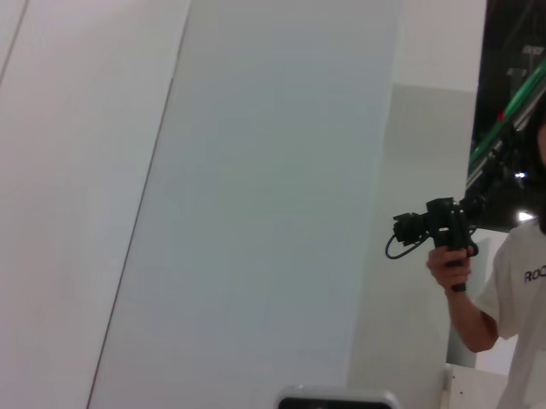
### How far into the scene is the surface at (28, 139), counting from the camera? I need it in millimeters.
The distance between the lens and the surface at (28, 139) is 570mm.

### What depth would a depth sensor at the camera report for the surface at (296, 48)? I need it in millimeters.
The distance between the lens and the surface at (296, 48) is 933mm.

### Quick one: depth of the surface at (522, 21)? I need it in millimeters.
The surface at (522, 21) sits 4334mm from the camera.

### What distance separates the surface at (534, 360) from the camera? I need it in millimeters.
Along the camera's viewing axis, the surface at (534, 360) is 951mm out.

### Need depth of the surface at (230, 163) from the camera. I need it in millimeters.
From the viewpoint of this photo, the surface at (230, 163) is 879mm away.

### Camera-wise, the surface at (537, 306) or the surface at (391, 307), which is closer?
Of the surface at (391, 307) and the surface at (537, 306), the one nearer the lens is the surface at (537, 306).

